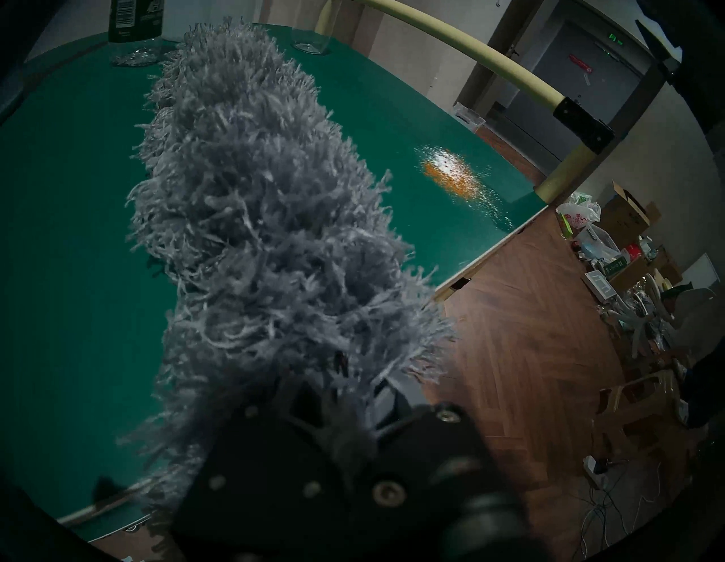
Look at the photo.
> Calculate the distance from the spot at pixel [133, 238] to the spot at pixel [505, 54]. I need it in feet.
12.4 feet
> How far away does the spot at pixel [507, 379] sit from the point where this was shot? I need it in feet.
3.8 feet
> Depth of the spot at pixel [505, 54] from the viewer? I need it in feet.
8.2 feet
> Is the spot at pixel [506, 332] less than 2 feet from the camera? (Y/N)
N
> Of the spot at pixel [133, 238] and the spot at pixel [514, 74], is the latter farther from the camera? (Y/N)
Y
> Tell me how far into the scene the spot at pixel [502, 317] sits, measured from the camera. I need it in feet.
4.5 feet
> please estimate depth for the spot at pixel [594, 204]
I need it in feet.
7.7 feet
